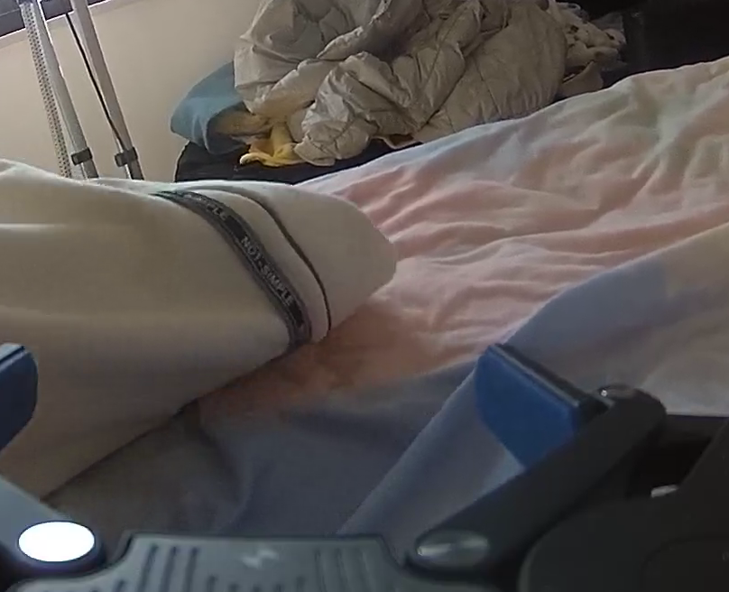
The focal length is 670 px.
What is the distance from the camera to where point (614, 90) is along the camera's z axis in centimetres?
61.6

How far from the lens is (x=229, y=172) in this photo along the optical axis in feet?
4.113

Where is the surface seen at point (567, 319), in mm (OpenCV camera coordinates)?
(98, 13, 316)

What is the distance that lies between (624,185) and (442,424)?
0.293 m

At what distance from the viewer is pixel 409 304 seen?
40.6 cm

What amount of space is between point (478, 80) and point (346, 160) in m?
0.269

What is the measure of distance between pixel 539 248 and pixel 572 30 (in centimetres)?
102.9

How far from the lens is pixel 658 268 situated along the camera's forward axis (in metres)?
0.339

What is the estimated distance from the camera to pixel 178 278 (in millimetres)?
288

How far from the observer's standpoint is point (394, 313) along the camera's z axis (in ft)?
1.309

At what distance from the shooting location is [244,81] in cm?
128.9

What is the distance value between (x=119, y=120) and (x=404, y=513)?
1209mm

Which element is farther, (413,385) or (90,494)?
(413,385)

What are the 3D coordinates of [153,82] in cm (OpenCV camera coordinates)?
(-51.9, -52.6, 155.5)

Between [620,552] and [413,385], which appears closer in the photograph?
[620,552]

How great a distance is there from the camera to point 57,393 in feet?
0.773

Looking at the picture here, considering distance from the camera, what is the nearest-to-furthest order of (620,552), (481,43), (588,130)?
(620,552)
(588,130)
(481,43)

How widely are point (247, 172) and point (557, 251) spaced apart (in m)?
0.872

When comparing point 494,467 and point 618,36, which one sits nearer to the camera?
point 494,467

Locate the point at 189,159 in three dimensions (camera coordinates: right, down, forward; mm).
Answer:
(-364, -284, 1357)

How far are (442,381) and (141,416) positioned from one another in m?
0.139

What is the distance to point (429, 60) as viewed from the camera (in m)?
1.131

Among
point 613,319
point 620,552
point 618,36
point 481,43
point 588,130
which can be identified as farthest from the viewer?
point 618,36
